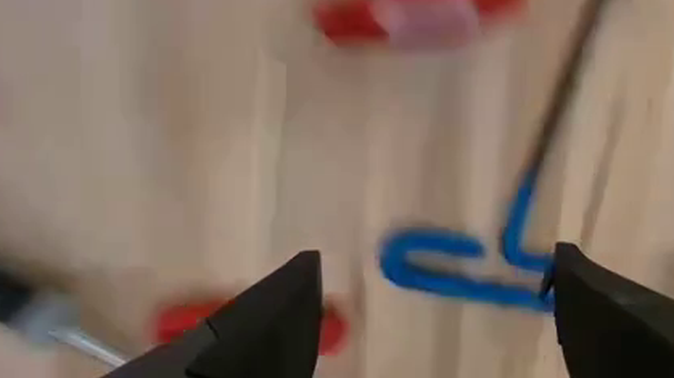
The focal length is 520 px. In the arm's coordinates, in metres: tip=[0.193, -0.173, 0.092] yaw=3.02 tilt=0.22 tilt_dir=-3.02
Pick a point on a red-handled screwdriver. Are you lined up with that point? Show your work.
Red-handled screwdriver: pixel (419, 7)
Going straight down, the gripper lands at: (362, 157)
Offset right in the picture ~ 0.021 m
Offset up in the picture ~ 0.057 m
Picture right, in the arm's axes = (cos(yaw), sin(yaw)) = (cos(3.02), sin(3.02)) = (-0.993, 0.121)
Picture up, in the arm's axes = (-sin(yaw), cos(yaw)) = (-0.121, -0.993)
Move = offset right * picture right + offset up * picture up = 0.021 * (-0.993, 0.121) + 0.057 * (-0.121, -0.993) = (-0.028, -0.054) m
Goal = tip + move = (0.193, -0.173) + (-0.028, -0.054) = (0.165, -0.227) m
Length of the move = sqrt((-0.028)**2 + (-0.054)**2) = 0.061 m
Lined up (within 0.02 m)? 0.061 >= 0.02, so no
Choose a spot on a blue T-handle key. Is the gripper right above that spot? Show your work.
Blue T-handle key: pixel (473, 254)
Going straight down, the gripper lands at: (362, 157)
Offset right in the picture ~ 0.050 m
Offset up in the picture ~ -0.050 m
Picture right, in the arm's axes = (cos(yaw), sin(yaw)) = (cos(3.02), sin(3.02)) = (-0.993, 0.121)
Picture up, in the arm's axes = (-sin(yaw), cos(yaw)) = (-0.121, -0.993)
Move = offset right * picture right + offset up * picture up = 0.050 * (-0.993, 0.121) + (-0.050) * (-0.121, -0.993) = (-0.044, 0.056) m
Goal = tip + move = (0.193, -0.173) + (-0.044, 0.056) = (0.149, -0.117) m
Length of the move = sqrt((-0.044)**2 + 0.056**2) = 0.071 m
Lined up (within 0.02 m)? 0.071 >= 0.02, so no
